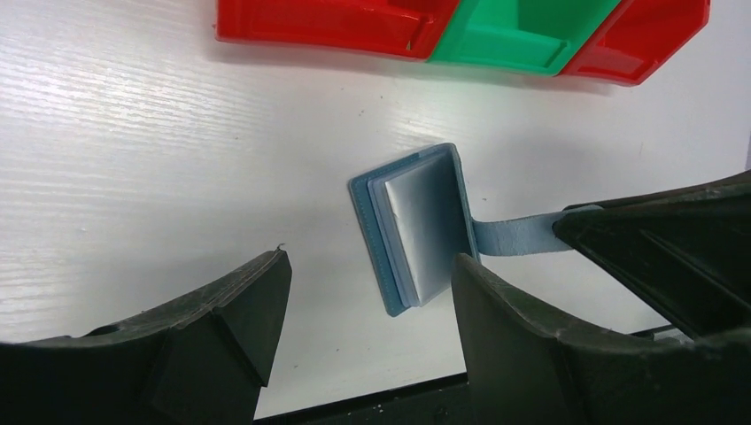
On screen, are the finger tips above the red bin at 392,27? No.
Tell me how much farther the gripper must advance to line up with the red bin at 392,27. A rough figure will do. 13 centimetres.
